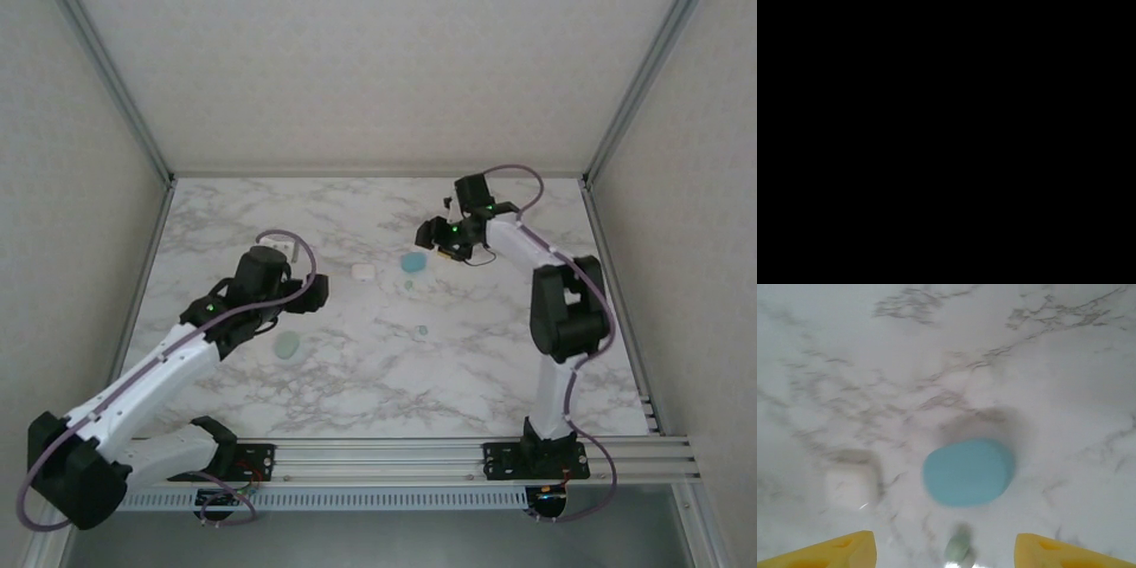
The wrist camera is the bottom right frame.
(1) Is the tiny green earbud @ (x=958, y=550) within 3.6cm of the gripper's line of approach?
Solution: no
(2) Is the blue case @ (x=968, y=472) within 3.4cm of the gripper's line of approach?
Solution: yes
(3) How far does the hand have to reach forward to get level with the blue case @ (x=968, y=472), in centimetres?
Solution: approx. 7cm
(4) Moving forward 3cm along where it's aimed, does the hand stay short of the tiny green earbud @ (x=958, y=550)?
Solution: yes
